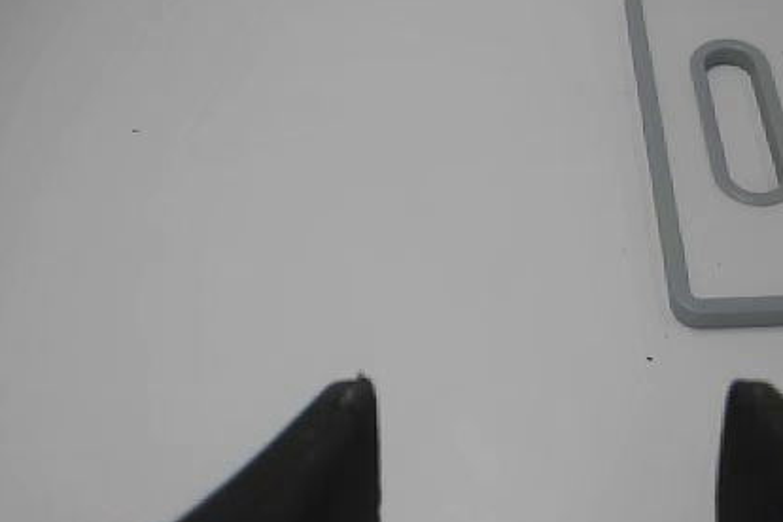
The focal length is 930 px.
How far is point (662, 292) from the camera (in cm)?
39.8
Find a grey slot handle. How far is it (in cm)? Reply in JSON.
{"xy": [717, 53], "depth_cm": 48.8}
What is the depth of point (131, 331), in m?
0.392
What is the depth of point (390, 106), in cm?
47.5
